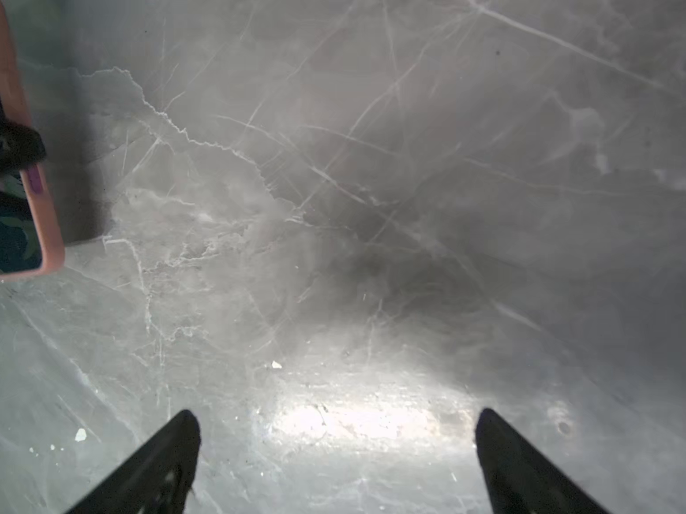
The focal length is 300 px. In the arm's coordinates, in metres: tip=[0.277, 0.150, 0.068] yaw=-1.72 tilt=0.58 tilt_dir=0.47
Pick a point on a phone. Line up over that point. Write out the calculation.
Phone: at (1, 211)
Where the gripper would land: (370, 363)
Error right in the image ≈ -0.205 m
Error up in the image ≈ 0.075 m
Image right, in the arm's axes = (cos(yaw), sin(yaw)) = (cos(-1.72), sin(-1.72)) = (-0.149, -0.989)
Image up, in the arm's axes = (-sin(yaw), cos(yaw)) = (0.989, -0.149)
Move = error right × image right + error up × image up = -0.205 × (-0.149, -0.989) + 0.075 × (0.989, -0.149) = (0.105, 0.192) m
Goal = tip + move = (0.277, 0.150) + (0.105, 0.192) = (0.382, 0.342) m
Distance to move = √(0.105² + 0.192²) = 0.219 m
Already lined up (within 0.02 m)? 0.219 ≥ 0.02, so no
